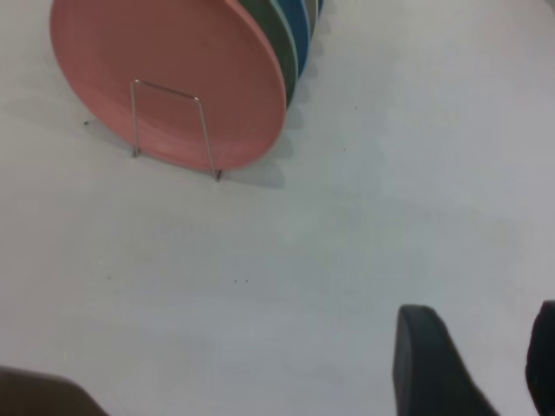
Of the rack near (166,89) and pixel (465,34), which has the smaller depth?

the rack near (166,89)

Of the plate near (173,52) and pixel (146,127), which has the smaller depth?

the plate near (173,52)

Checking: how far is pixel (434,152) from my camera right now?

around 21.4 inches

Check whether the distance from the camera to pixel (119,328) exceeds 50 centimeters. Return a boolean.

false

